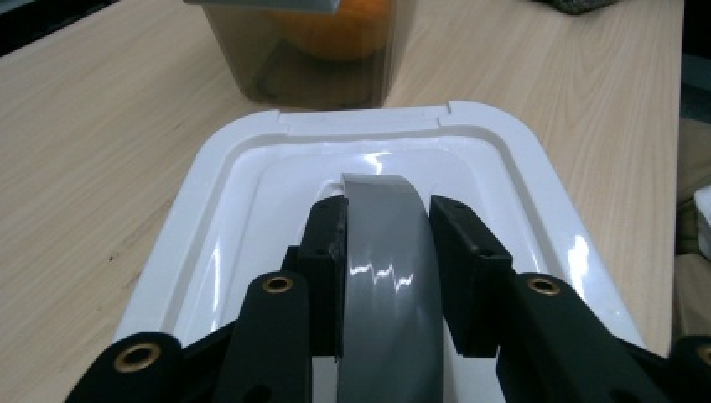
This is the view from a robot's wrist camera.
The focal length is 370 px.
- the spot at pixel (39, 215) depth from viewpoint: 9 in.
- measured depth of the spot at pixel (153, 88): 13 in.
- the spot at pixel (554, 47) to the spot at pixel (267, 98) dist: 11 in.
